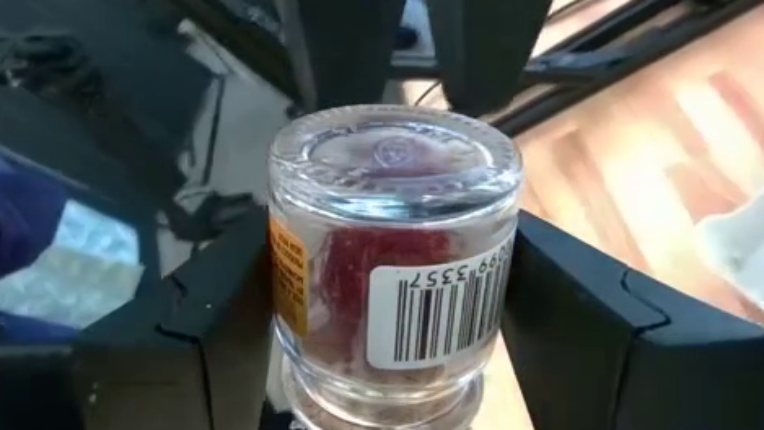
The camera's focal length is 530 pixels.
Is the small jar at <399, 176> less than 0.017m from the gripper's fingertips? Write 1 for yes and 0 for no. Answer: 0
